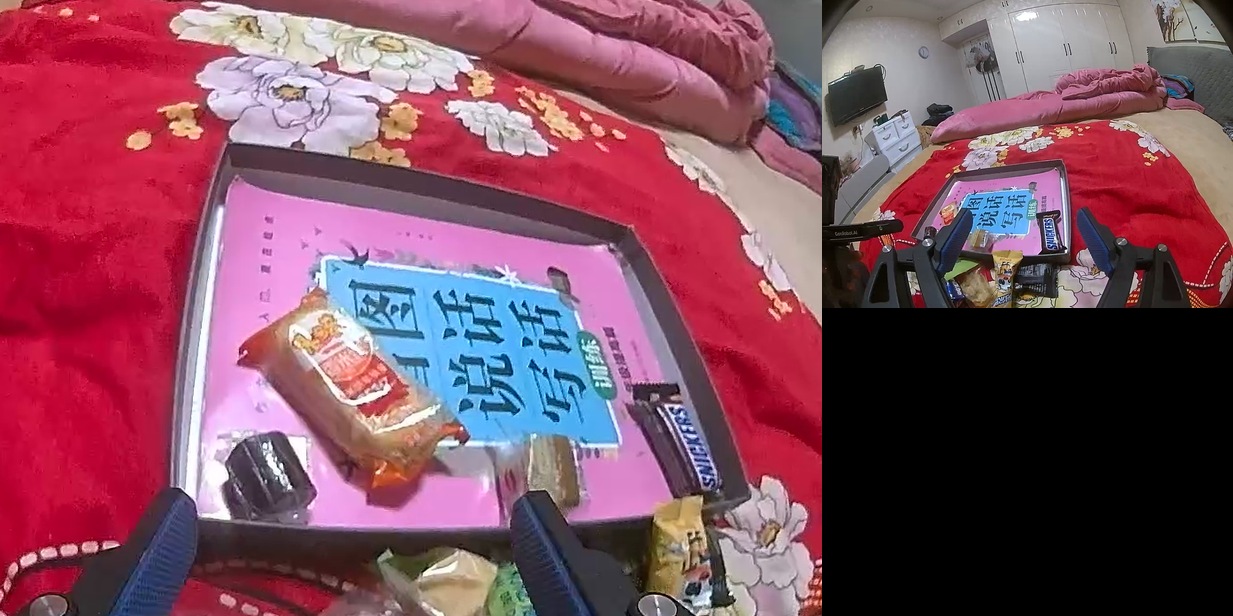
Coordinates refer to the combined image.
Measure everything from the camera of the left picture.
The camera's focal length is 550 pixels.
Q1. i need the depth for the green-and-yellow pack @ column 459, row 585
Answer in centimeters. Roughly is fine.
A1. about 18 cm

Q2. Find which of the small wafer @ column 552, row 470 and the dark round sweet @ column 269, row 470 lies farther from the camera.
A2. the small wafer

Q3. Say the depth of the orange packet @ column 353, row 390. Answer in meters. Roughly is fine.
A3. about 0.23 m

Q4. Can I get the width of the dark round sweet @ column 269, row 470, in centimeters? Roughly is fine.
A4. about 3 cm

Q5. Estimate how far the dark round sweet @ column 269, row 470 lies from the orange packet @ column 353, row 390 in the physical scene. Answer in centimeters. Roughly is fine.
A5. about 5 cm

